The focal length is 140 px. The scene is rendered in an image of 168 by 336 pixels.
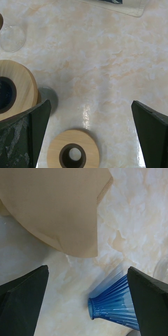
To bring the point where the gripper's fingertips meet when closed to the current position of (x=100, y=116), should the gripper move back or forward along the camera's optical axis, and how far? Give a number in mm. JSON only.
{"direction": "forward", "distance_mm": 184}

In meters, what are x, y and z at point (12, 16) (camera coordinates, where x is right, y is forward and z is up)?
(-0.219, 0.434, 0.207)

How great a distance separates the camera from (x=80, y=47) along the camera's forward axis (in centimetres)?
37.4

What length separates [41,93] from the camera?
372mm

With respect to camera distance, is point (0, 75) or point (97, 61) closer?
point (0, 75)

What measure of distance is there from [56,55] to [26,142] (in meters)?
0.31

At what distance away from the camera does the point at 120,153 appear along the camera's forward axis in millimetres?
309

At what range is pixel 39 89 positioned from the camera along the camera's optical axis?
1.231 feet

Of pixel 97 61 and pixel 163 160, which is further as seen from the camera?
pixel 97 61

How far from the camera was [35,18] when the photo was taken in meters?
0.42

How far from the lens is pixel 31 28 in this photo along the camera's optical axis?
41.4 cm

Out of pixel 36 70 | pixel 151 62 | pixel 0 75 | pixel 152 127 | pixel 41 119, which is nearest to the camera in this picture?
pixel 152 127

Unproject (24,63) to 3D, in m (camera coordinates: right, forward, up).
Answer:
(-0.167, 0.398, 0.057)

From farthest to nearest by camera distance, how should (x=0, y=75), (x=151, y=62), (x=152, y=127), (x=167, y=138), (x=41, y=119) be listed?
(x=151, y=62) > (x=0, y=75) > (x=41, y=119) > (x=152, y=127) > (x=167, y=138)

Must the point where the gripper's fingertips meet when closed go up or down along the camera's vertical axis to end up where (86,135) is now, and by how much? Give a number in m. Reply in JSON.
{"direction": "down", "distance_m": 0.094}

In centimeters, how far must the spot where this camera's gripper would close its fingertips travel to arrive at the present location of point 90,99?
19.7

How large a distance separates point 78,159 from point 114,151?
89 millimetres

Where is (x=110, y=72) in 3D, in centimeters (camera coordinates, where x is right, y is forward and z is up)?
(6.8, 34.6, 2.9)

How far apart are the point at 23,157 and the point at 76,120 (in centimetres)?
25.3

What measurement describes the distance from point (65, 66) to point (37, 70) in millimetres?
78

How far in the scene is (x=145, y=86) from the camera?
0.32m

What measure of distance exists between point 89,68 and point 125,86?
0.336 feet

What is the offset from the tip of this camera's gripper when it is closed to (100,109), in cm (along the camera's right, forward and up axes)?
(3.3, 18.7, -4.2)

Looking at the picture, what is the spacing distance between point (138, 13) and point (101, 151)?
36.5 cm

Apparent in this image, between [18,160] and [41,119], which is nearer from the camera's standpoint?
[18,160]

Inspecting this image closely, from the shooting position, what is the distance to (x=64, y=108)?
353 mm

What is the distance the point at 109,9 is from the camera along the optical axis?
0.38 metres
